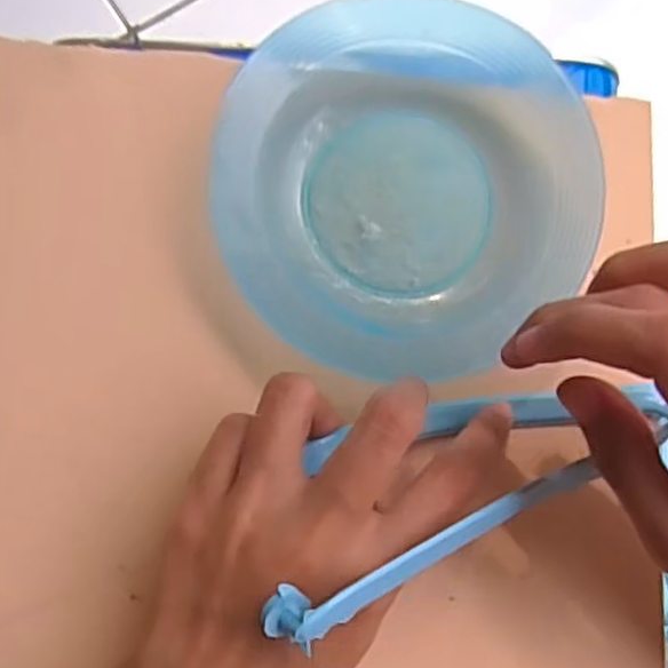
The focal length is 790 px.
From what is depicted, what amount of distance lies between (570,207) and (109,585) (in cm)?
20.2

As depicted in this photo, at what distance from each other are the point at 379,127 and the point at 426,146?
18 millimetres

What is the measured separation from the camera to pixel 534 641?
0.26 metres

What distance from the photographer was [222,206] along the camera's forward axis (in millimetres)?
260

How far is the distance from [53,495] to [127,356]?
53 mm

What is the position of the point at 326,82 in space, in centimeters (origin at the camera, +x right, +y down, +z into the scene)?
(-0.3, -8.6, 27.8)

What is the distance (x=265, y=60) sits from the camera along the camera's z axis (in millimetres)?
269

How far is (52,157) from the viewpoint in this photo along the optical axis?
27.6 cm

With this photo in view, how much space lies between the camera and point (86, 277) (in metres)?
0.27

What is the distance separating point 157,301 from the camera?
0.27m

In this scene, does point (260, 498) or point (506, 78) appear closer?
point (260, 498)

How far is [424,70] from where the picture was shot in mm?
280

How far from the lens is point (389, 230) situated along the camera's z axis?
282 millimetres

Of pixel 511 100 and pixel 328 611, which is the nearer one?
pixel 328 611

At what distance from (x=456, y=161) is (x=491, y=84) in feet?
0.09

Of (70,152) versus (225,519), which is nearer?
(225,519)

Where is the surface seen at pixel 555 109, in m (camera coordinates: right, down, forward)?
(0.075, -0.076, 0.273)

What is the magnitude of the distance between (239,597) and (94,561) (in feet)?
0.24

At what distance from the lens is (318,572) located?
21.4 cm

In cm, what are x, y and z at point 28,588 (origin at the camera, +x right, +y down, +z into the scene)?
(-10.2, 8.5, 26.1)

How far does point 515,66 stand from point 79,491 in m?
0.21
